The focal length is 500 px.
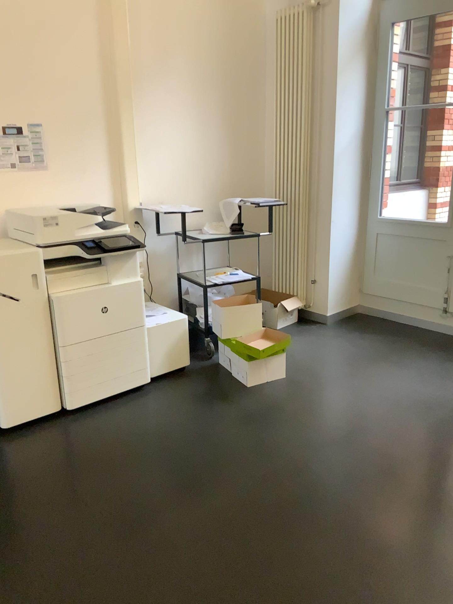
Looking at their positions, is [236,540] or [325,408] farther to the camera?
[325,408]

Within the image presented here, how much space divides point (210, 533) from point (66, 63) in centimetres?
300

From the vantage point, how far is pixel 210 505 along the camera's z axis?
2184 millimetres

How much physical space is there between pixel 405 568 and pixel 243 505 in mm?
684

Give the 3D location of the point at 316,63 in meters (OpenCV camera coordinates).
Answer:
(0.73, -1.87, 4.06)

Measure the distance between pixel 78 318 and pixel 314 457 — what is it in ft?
5.03

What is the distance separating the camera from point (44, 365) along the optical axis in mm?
2895

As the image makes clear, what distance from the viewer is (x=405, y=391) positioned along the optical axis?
3174 mm

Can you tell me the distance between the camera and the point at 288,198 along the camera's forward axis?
4.56m

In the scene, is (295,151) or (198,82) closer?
(198,82)

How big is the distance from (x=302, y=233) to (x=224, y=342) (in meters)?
1.48

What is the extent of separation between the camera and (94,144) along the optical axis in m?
3.59

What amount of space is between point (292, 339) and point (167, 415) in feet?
4.88

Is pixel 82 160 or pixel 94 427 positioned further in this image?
pixel 82 160

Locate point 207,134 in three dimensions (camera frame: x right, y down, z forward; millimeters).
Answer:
(-151, -1361, 4246)

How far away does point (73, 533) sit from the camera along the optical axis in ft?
6.68

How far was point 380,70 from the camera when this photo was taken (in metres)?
4.15

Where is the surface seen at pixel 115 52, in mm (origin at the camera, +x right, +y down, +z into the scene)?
(-762, -1689, 3482)

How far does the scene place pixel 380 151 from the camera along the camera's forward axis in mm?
4355

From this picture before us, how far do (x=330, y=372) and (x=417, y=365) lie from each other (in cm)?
64

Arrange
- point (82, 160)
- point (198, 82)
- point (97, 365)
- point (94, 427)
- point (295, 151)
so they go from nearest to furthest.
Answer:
point (94, 427), point (97, 365), point (82, 160), point (198, 82), point (295, 151)

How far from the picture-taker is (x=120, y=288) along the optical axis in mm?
3045

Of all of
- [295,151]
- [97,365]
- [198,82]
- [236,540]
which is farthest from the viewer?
[295,151]
